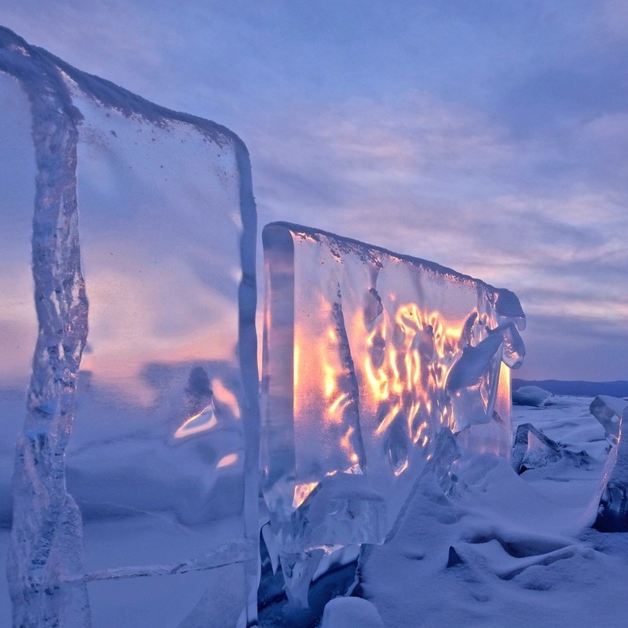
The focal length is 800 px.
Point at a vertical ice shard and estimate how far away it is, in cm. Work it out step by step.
Pixel: (371, 387)
Edge pixels: (299, 600), (412, 260)
Size in the image = √((412 - 299)² + (600 - 260)²) = 358 px
True size ≈ 75.0 cm
Depth = focal length · true size / size in the image = 800 · 75.0 / 358 = 167.6 cm
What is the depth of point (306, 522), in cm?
144.6
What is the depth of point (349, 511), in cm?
154.0
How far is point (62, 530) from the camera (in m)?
0.959
